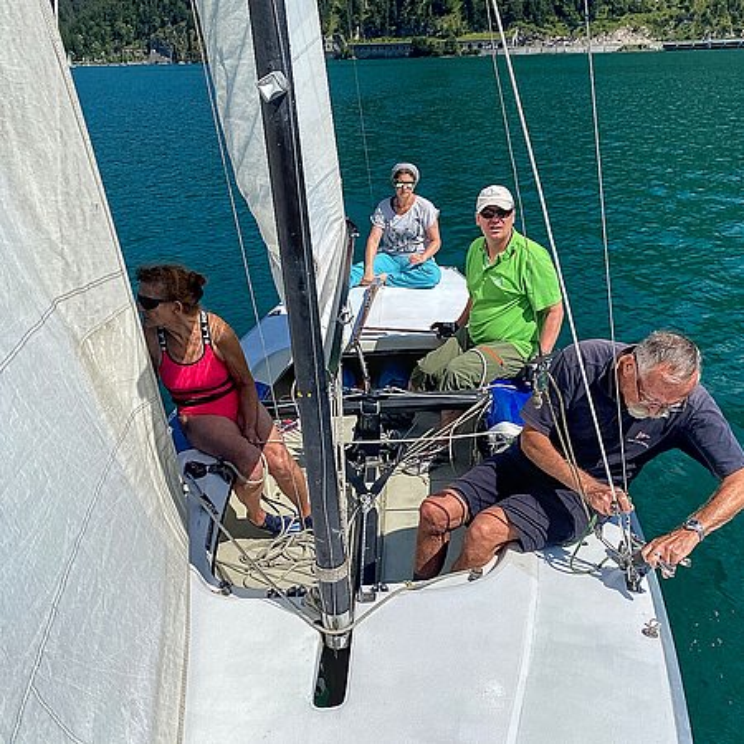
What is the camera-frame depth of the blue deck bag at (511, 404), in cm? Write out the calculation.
Opposite edges: (508, 379), (508, 423)
True size across the view ≈ 22.9 cm
Size in the image = 423 - 379 = 44 px
Focal length ≈ 780 px
Distance from the camera = focal length * true size / size in the image = 780 * 22.9 / 44 = 406.0 cm
